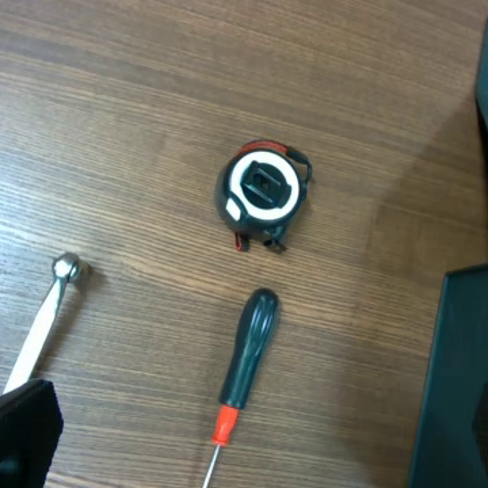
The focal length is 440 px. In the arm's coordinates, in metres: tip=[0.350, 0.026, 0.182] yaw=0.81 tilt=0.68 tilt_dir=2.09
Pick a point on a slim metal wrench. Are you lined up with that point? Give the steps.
Slim metal wrench: pixel (69, 266)
Going straight down, the gripper lands at: (200, 354)
Offset right in the picture ~ -0.076 m
Offset up in the picture ~ 0.049 m
Picture right, in the arm's axes = (cos(yaw), sin(yaw)) = (cos(0.81), sin(0.81)) = (0.689, 0.724)
Picture up, in the arm's axes = (-sin(yaw), cos(yaw)) = (-0.724, 0.689)
Move = offset right * picture right + offset up * picture up = -0.076 * (0.689, 0.724) + 0.049 * (-0.724, 0.689) = (-0.088, -0.021) m
Target = tip + move = (0.350, 0.026) + (-0.088, -0.021) = (0.262, 0.005) m
Distance to move = sqrt((-0.088)**2 + (-0.021)**2) = 0.090 m
Lined up (within 0.02 m)? 0.090 >= 0.02, so no
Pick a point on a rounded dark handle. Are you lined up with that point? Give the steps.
Rounded dark handle: pixel (259, 319)
Going straight down, the gripper lands at: (200, 354)
Offset right in the picture ~ 0.035 m
Offset up in the picture ~ 0.022 m
Picture right, in the arm's axes = (cos(yaw), sin(yaw)) = (cos(0.81), sin(0.81)) = (0.689, 0.724)
Picture up, in the arm's axes = (-sin(yaw), cos(yaw)) = (-0.724, 0.689)
Move = offset right * picture right + offset up * picture up = 0.035 * (0.689, 0.724) + 0.022 * (-0.724, 0.689) = (0.008, 0.040) m
Target = tip + move = (0.350, 0.026) + (0.008, 0.040) = (0.358, 0.066) m
Distance to move = sqrt(0.008**2 + 0.040**2) = 0.041 m
Lined up (within 0.02 m)? 0.041 >= 0.02, so no
